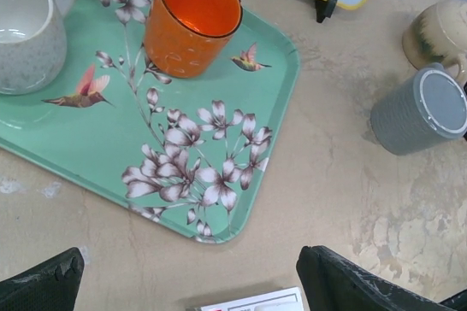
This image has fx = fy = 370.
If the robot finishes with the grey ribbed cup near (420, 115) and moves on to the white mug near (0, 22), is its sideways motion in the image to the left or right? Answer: left
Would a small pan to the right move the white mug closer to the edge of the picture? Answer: yes
